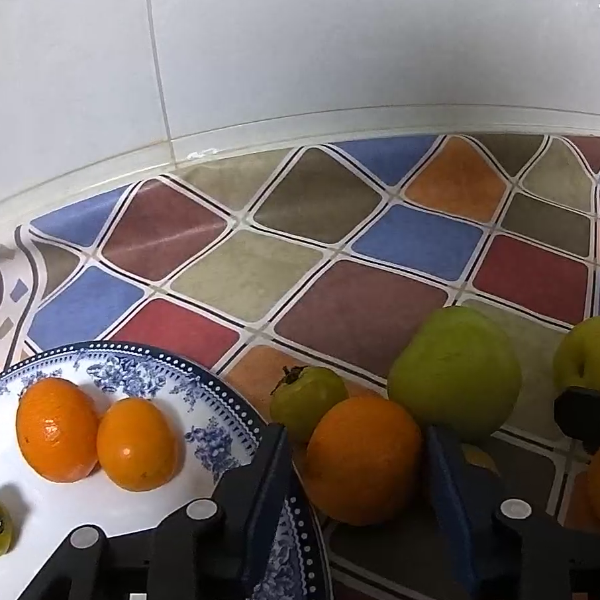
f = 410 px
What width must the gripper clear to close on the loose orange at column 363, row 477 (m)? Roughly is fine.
I'd put it at 0.03 m.
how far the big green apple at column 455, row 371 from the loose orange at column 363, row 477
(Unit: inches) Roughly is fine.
The distance is about 2 in.
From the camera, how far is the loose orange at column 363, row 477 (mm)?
Its depth is about 109 mm.
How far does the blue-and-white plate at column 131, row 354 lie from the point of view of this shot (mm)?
168 mm from the camera.
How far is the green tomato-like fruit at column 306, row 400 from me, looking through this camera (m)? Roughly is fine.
Its depth is about 0.14 m.
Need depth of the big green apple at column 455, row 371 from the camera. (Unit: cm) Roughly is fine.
13 cm, roughly.
